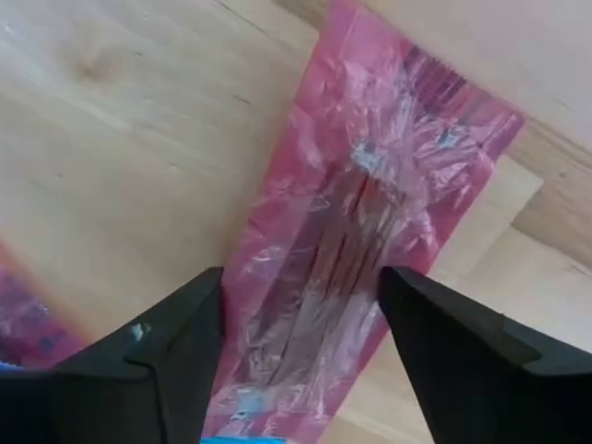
- the pink candy located at <360, 234> sideways distance from gripper: Right 10 mm.
